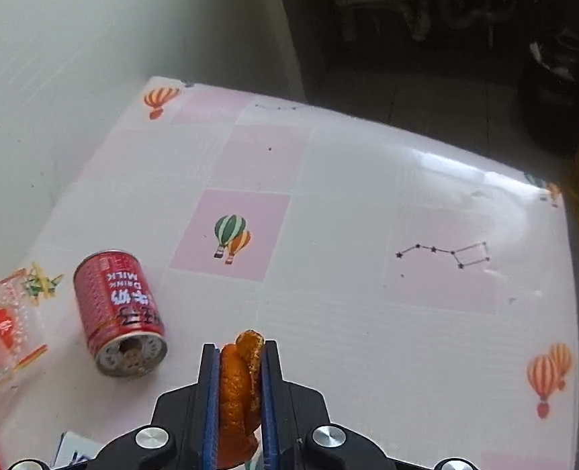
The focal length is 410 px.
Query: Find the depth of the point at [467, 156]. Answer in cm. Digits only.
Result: 37.9
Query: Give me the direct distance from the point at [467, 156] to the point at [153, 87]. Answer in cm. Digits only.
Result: 46.0
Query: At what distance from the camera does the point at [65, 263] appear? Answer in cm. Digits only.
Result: 39.2
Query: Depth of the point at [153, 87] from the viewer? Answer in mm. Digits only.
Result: 581
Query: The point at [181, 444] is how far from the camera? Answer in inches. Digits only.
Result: 2.9
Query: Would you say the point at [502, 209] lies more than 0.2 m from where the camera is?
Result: Yep
